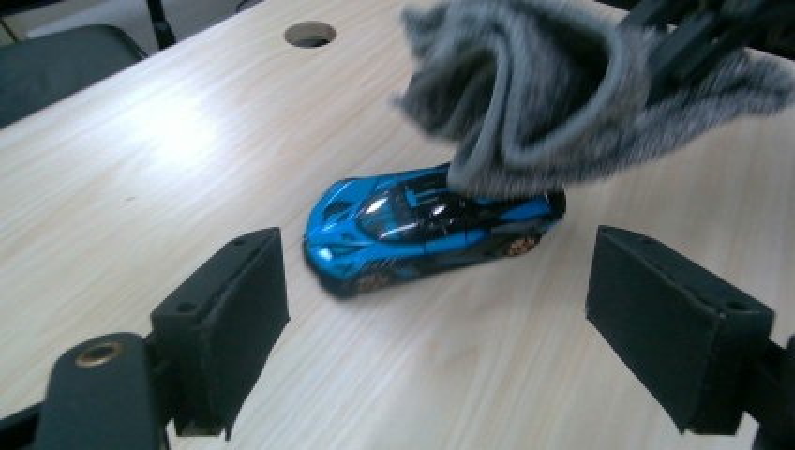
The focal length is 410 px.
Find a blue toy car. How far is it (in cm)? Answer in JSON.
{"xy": [396, 229], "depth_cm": 21.9}
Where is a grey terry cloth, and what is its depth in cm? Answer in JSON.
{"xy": [531, 83], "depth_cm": 15.0}
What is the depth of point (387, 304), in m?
0.221
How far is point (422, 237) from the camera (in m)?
0.217
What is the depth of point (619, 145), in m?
0.158
